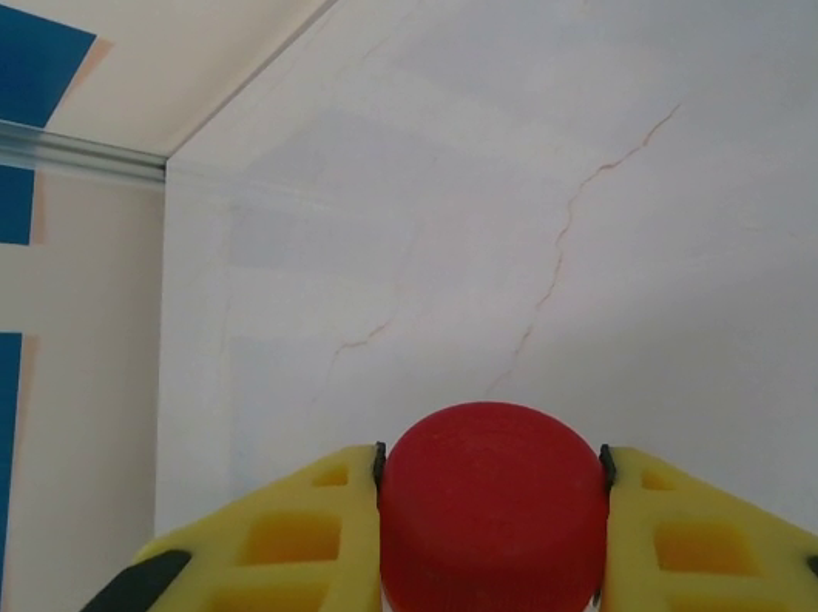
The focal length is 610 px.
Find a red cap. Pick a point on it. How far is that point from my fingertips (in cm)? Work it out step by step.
Where the fingertips would meet: at (496, 484), depth ~ 9.4 cm
Red cap: at (491, 492), depth ~ 7.6 cm
Ahead = object depth - fingertip depth = 7.6 - 9.4 = -1.8 cm
Right of the fingertips ~ -0.1 cm
Down from the fingertips ~ -0.5 cm
Distance = sqrt(ahead**2 + right**2 + down**2) = sqrt((-1.8)**2 + (-0.1)**2 + (-0.5)**2) = 1.9 cm
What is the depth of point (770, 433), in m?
0.23
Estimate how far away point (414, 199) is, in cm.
40.4
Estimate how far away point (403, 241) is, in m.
0.41
